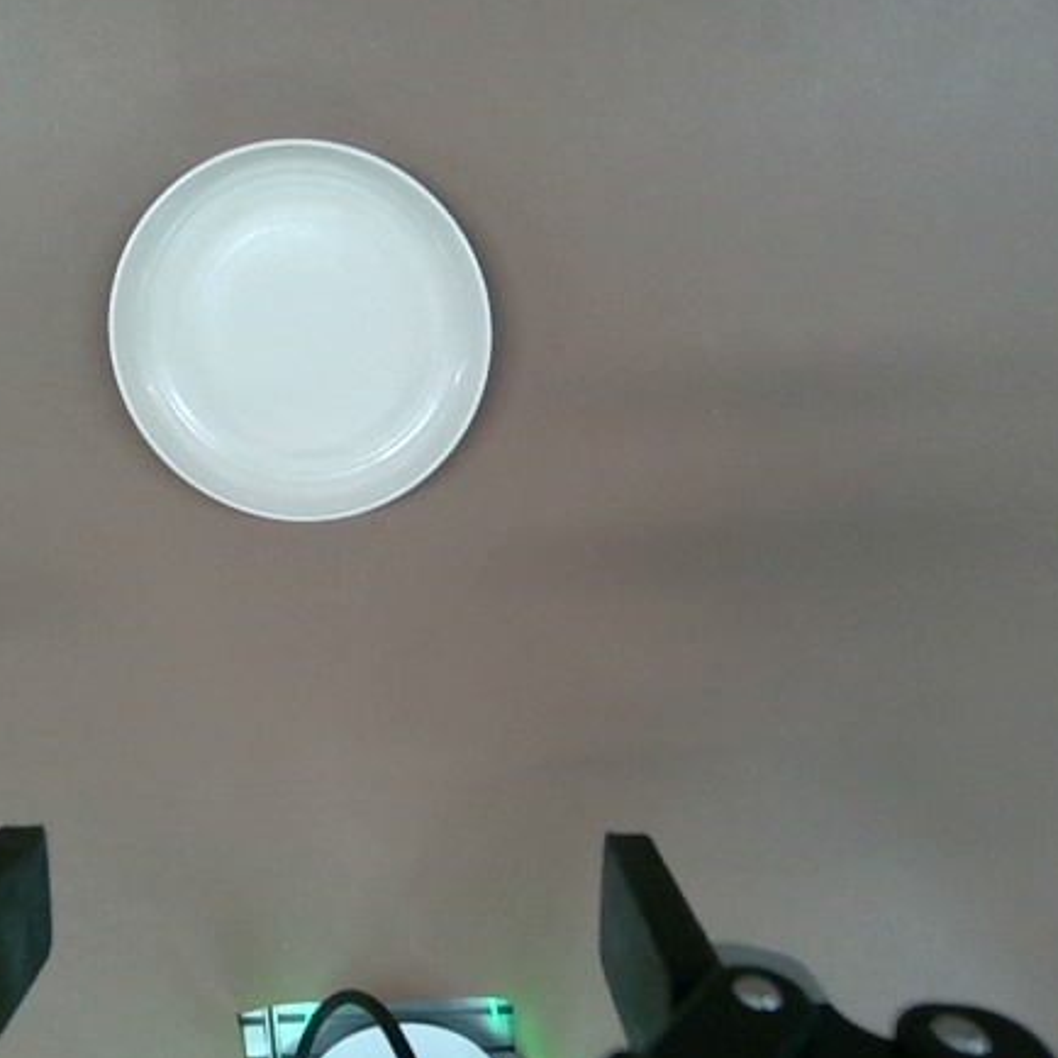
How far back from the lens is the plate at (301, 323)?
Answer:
507 mm
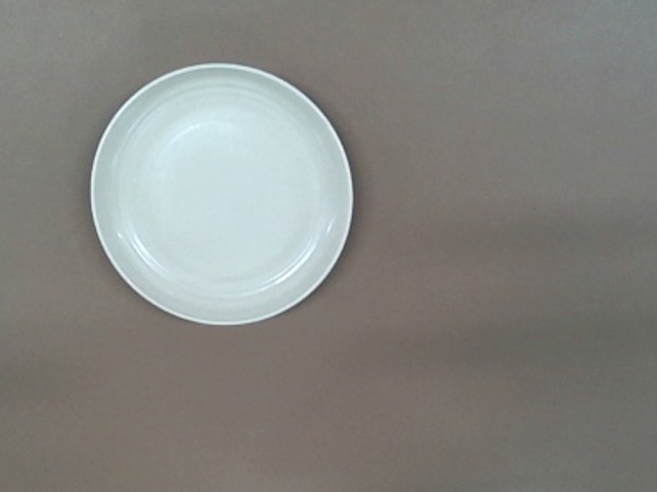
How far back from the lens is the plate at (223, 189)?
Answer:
503 mm
